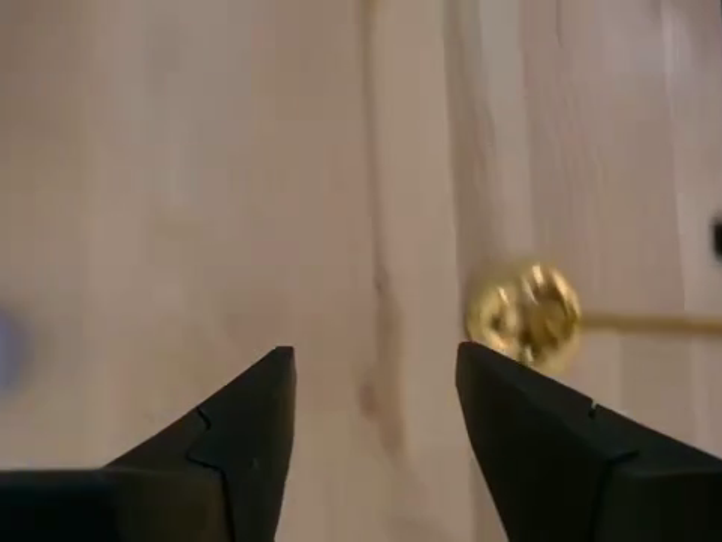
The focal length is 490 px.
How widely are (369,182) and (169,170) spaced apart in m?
0.101

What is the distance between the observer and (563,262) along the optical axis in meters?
0.282

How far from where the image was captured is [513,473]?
0.082 m

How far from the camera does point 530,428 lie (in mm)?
76

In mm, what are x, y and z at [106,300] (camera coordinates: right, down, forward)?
(-120, 14, 221)

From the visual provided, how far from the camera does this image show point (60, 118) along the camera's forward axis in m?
0.220

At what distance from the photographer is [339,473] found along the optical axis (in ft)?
0.801

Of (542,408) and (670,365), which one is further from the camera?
(670,365)

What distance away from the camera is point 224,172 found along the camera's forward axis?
238 mm

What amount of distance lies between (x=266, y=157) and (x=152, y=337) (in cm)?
10.5

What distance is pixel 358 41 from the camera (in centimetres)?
25.8

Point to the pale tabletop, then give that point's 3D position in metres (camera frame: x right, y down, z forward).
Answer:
(218, 179), at (-0.071, -0.045, 0.237)

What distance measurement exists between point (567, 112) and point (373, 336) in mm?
171

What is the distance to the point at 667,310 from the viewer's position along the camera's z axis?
0.973 feet

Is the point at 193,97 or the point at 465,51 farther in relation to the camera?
the point at 465,51

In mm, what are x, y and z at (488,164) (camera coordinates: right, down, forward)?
(69, -58, 273)

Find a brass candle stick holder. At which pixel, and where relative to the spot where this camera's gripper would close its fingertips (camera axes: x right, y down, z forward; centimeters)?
[522,313], offset (8.4, 0.3, 16.0)

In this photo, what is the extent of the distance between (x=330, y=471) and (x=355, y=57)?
214mm

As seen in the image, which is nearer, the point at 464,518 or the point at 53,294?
the point at 53,294
